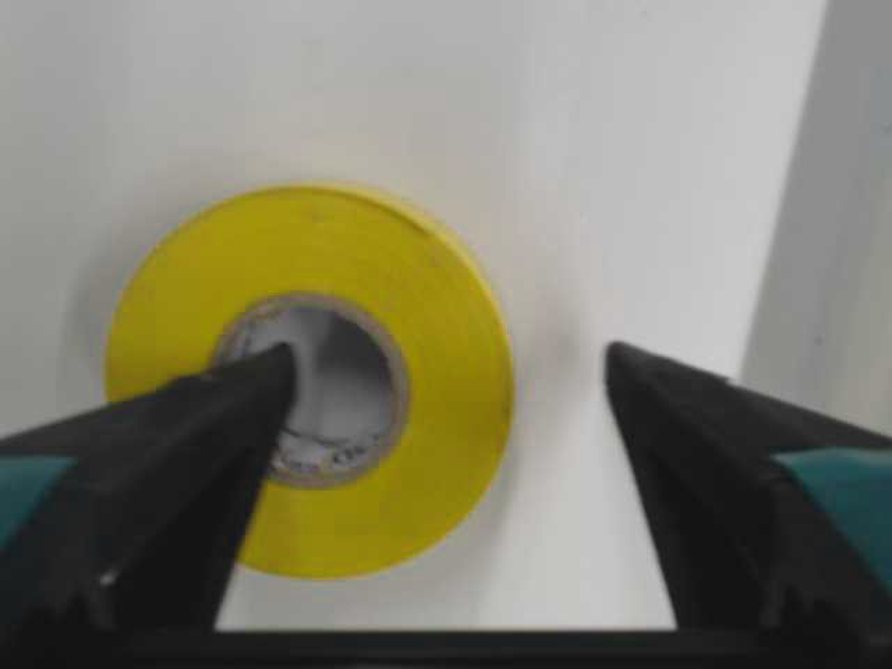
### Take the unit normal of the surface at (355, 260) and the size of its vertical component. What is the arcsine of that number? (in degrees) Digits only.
86

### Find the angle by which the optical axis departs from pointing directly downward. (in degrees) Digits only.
12

